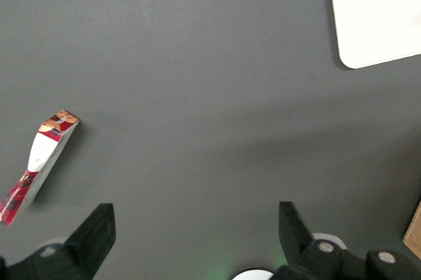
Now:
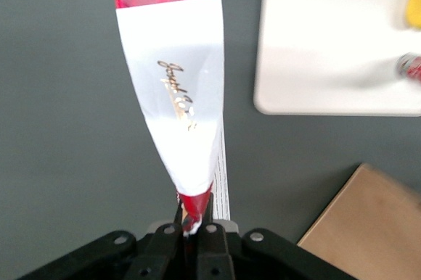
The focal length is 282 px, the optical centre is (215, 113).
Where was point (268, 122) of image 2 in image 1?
[357, 78]
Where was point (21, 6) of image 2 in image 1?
[118, 27]
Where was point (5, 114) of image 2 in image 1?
[116, 129]
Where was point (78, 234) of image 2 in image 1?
[195, 236]
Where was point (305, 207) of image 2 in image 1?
[417, 161]
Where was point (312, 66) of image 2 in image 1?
[388, 10]
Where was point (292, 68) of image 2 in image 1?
[368, 18]
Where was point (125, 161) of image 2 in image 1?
[228, 150]
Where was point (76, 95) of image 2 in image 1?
[174, 96]
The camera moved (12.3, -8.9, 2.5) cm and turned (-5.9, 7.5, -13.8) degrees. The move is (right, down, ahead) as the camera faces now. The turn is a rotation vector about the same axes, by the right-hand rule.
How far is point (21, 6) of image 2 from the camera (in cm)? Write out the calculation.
Match in image 1: (118, 27)
Lens distortion: small
Corrected for the turn = (118, 27) rotated by (5.9, -7.5, 13.8) degrees = (99, -39)
Shift in x = 99 − 21 = 78 px
Pixels from centre = 99 − 215 = -116 px
Depth = (focal length × move right − pixels from centre × move ahead) / shift = (282 × 12.3 − (-116) × 2.5) / 78 = (3468.6 − (-290)) / 78 = 3758.6 / 78 = 48.2 cm
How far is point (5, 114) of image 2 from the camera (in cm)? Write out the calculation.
Match in image 1: (116, 129)
Lens distortion: small
Corrected for the turn = (116, 129) rotated by (5.9, -7.5, 13.8) degrees = (75, 70)
Shift in x = 75 − 5 = 70 px
Pixels from centre = 75 − 215 = -140 px
Depth = (focal length × move right − pixels from centre × move ahead) / shift = (282 × 12.3 − (-140) × 2.5) / 70 = (3468.6 − (-350)) / 70 = 3818.6 / 70 = 54.6 cm
